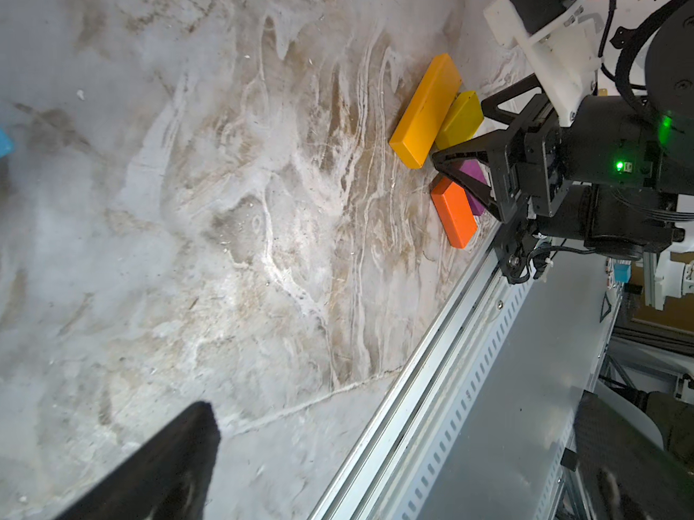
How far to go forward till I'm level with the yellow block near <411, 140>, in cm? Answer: 20.4 cm.
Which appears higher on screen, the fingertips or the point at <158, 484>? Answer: The fingertips.
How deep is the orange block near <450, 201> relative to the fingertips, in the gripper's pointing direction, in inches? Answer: 8.8 in.
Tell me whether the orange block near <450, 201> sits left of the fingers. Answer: No.
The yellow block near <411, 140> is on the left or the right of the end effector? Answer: Right.
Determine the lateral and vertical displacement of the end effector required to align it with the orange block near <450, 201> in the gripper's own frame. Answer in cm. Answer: Right: 4.8 cm; down: 4.7 cm.
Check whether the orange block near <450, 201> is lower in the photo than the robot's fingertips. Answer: No.
